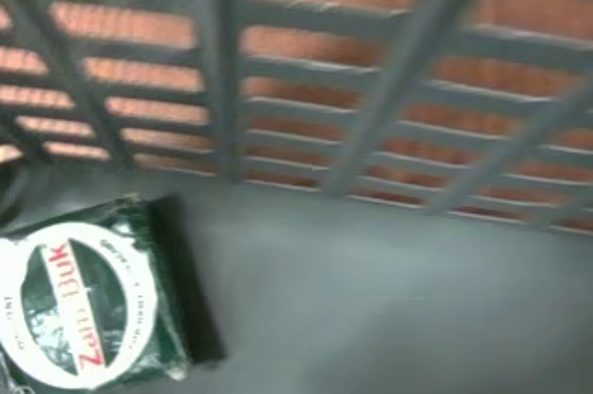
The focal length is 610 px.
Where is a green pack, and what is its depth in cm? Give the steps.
Location: (69, 274)
Opposite edges: (54, 219), (104, 392)
Size in pixels = sqrt((104 - 54)^2 + (392 - 219)^2) = 180 px
True size ≈ 6.1 cm
Depth = focal length * true size / size in pixels = 610 * 6.1 / 180 = 20.7 cm
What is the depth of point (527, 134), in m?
0.13
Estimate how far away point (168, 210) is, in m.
0.22
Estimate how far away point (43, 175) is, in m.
0.22
